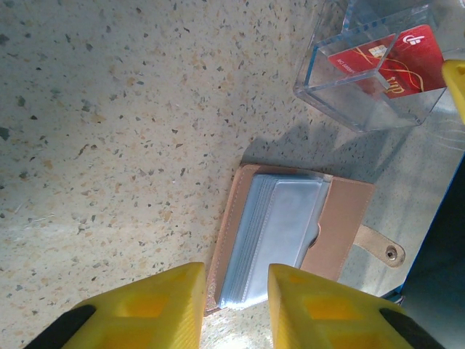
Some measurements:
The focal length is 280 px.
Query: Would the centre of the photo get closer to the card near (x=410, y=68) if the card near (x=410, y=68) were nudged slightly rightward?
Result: no
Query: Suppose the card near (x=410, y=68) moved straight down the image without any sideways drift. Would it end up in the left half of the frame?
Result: no
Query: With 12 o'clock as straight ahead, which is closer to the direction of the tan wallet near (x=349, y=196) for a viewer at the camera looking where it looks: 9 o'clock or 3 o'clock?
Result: 3 o'clock
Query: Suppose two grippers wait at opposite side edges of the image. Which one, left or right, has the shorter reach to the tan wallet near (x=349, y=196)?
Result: right
